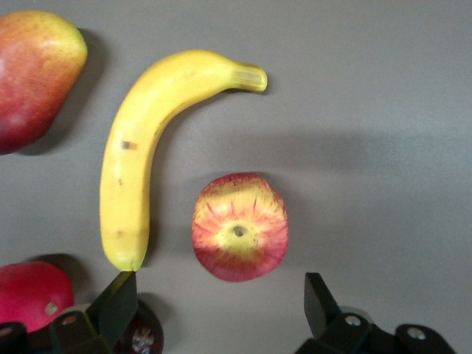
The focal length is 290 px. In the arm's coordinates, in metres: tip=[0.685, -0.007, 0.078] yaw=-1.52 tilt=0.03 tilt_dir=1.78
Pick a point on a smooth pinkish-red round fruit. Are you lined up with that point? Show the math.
Smooth pinkish-red round fruit: at (30, 296)
Where the gripper would land: (223, 274)
Error right in the image ≈ -0.141 m
Error up in the image ≈ -0.023 m
Image right, in the arm's axes = (cos(yaw), sin(yaw)) = (cos(-1.52), sin(-1.52)) = (0.051, -0.999)
Image up, in the arm's axes = (-sin(yaw), cos(yaw)) = (0.999, 0.051)
Move = error right · image right + error up · image up = -0.141 · (0.051, -0.999) + (-0.023) · (0.999, 0.051) = (-0.030, 0.140) m
Target = tip + move = (0.685, -0.007) + (-0.030, 0.140) = (0.655, 0.133) m
Length of the move = √((-0.030)² + 0.140²) = 0.143 m
Lined up (within 0.02 m)? 0.143 ≥ 0.02, so no
